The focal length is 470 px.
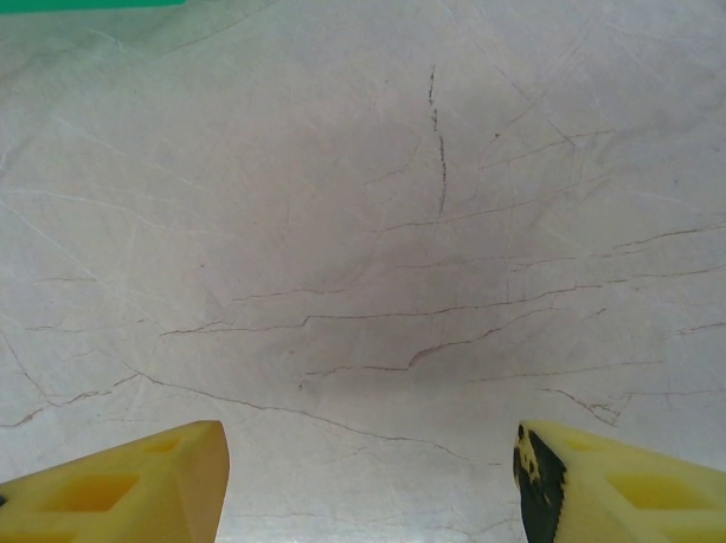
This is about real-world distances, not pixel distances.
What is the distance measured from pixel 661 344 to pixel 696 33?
0.088 m

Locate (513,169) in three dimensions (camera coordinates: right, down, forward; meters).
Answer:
(0.044, -0.030, 0.137)

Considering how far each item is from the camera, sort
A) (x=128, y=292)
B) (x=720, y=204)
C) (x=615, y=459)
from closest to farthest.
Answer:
(x=615, y=459) < (x=720, y=204) < (x=128, y=292)

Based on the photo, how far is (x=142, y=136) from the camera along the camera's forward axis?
0.160 m

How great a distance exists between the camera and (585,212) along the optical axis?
0.132 meters

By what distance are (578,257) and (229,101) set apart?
121 millimetres

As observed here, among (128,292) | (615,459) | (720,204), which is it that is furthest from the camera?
(128,292)

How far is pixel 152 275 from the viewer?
0.511 feet

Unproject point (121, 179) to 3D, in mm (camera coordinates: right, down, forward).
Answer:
(-84, -32, 160)

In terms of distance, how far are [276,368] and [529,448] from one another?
8.4 cm

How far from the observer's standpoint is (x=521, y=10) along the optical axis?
13.9 cm

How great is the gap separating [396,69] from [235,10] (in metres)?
0.061

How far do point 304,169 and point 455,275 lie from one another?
0.189 feet

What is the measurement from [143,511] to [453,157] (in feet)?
0.385

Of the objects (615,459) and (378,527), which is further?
(378,527)

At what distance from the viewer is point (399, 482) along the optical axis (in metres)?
0.137

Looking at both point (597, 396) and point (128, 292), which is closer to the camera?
point (597, 396)

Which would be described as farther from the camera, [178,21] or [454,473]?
[178,21]

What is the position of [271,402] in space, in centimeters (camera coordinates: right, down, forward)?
(-2.8, 4.1, 14.5)

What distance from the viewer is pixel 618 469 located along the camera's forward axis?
69 mm

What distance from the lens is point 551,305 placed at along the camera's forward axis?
132 millimetres

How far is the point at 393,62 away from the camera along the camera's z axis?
0.476 ft

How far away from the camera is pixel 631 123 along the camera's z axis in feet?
0.431
